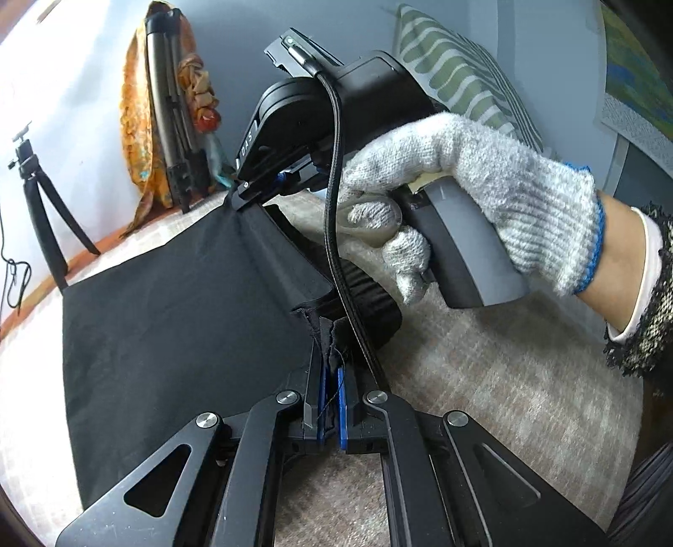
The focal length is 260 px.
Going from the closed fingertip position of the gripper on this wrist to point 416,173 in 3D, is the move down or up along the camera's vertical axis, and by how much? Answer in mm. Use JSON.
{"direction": "up", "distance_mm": 81}

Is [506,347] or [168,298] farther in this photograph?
[168,298]

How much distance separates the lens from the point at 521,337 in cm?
15.3

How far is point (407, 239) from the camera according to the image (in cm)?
11.6

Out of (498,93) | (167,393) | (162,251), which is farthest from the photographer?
(498,93)

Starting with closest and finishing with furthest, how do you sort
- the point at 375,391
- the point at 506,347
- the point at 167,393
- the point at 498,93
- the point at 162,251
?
the point at 375,391, the point at 167,393, the point at 506,347, the point at 162,251, the point at 498,93

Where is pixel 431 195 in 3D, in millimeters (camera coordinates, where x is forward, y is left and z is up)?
(109, -46, 38)

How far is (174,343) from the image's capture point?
15.0 centimetres

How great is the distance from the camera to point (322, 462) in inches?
4.16

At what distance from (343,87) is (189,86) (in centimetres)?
28.1

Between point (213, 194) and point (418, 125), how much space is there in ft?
1.058

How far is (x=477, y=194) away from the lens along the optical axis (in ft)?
0.305

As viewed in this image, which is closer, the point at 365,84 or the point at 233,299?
the point at 365,84

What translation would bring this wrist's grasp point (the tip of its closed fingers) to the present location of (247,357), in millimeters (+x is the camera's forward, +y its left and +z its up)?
(15, 51, -12)

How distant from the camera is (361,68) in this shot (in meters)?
0.088

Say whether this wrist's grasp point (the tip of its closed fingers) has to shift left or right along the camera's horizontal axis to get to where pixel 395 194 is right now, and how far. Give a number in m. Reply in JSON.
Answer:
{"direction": "right", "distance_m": 0.031}

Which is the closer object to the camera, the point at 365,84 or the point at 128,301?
the point at 365,84

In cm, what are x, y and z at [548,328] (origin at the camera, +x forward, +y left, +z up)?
(15.5, -17.9, -4.1)

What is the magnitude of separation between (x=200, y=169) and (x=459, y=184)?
1.110 feet

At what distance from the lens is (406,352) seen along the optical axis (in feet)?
0.500

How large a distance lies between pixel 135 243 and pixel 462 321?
14.00 inches

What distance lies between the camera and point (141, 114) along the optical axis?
0.698ft

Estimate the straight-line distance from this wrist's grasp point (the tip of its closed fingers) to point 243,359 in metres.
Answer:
0.056

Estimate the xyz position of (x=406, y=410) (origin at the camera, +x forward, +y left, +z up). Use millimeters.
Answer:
(73, -24, -42)

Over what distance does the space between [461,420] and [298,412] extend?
0.177ft

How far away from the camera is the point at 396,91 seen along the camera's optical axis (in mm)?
87

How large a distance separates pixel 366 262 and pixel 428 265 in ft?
0.323
